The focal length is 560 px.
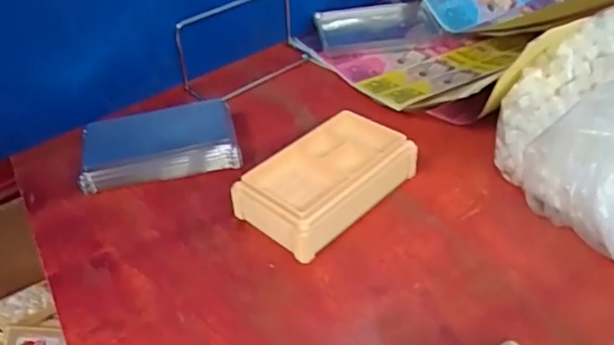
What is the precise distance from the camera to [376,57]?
66.6 cm

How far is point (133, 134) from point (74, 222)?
9.8 centimetres

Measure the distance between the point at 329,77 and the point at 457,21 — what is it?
18.2 cm

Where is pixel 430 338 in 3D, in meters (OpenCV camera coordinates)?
(0.082, 0.110, 0.372)

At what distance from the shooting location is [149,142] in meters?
0.499

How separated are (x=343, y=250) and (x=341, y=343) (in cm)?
8.3

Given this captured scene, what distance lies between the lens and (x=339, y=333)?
0.374 m

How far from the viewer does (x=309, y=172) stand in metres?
0.454

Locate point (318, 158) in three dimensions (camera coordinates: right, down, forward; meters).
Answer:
(0.010, -0.012, 0.470)

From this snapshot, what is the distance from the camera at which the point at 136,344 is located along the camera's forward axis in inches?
14.60

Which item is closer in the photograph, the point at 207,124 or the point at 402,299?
the point at 402,299

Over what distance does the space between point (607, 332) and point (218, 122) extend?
34.4cm

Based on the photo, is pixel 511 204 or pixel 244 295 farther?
pixel 511 204

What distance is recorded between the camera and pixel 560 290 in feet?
1.283

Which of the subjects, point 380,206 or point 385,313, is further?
point 380,206

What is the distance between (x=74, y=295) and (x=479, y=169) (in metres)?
0.349

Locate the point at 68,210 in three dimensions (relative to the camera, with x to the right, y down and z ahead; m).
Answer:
(-0.200, 0.032, 0.472)

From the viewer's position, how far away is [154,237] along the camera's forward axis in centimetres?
45.5

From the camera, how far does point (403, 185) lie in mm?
488

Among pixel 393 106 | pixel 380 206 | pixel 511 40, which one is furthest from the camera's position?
pixel 511 40

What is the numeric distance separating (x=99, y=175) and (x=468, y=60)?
418 mm

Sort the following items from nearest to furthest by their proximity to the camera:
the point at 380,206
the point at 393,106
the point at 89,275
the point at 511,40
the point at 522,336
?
1. the point at 522,336
2. the point at 89,275
3. the point at 380,206
4. the point at 393,106
5. the point at 511,40

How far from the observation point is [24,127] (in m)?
0.521
